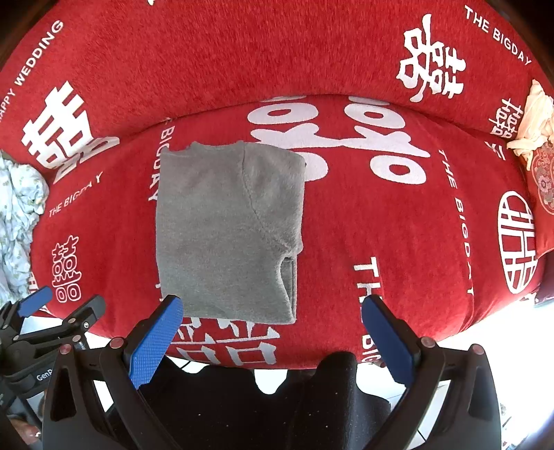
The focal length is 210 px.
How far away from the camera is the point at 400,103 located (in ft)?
1.020

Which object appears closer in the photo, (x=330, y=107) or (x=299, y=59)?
(x=299, y=59)

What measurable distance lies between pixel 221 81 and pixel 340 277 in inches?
14.05

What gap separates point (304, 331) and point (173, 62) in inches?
17.79

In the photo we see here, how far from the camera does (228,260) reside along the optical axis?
0.254 metres

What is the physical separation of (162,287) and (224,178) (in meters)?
0.174

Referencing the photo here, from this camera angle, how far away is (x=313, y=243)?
28.8cm

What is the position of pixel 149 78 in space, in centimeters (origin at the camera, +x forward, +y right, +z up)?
(23.6, -20.2, 25.5)

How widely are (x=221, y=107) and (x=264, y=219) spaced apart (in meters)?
0.275

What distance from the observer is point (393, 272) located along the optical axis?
0.872ft

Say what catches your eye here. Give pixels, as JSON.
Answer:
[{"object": "cream cloth", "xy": [533, 118]}, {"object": "red patterned cushion", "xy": [544, 177]}]

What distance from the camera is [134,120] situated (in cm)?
32.9

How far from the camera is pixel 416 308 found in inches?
10.05

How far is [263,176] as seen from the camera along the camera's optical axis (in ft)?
0.884

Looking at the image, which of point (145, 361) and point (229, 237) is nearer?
point (145, 361)

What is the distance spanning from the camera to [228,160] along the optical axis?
0.285 metres

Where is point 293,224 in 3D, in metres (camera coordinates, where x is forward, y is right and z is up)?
(0.256, 0.026, 0.010)
